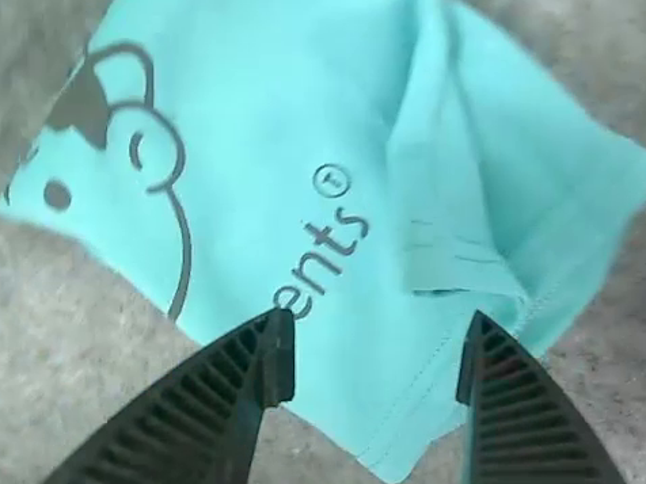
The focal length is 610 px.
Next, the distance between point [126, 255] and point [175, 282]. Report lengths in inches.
0.7 inches
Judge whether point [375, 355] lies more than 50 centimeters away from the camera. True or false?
False
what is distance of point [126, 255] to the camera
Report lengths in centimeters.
19.4 centimeters
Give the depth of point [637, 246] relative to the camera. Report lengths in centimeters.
23.2 centimeters
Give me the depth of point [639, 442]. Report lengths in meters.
0.256 meters
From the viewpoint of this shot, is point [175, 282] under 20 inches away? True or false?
True
